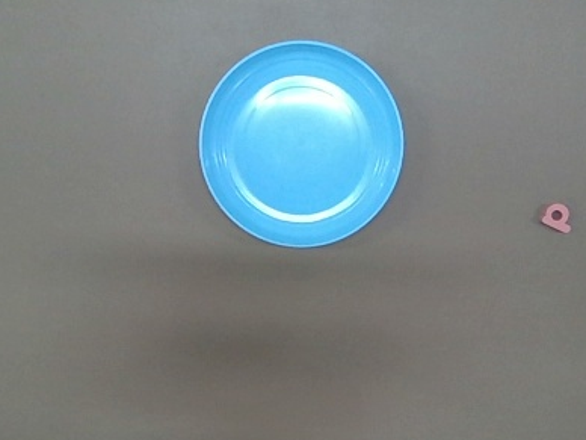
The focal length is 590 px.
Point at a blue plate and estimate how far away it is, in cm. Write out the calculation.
Position in the image: (302, 138)
Edge pixels: (301, 41), (301, 247)
Size in the image = 247 - 41 = 206 px
True size ≈ 19.7 cm
Depth = focal length × true size / size in the image = 590 × 19.7 / 206 = 56.4 cm
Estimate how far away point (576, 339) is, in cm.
63.5
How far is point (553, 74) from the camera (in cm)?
57.7
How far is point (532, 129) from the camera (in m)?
0.588
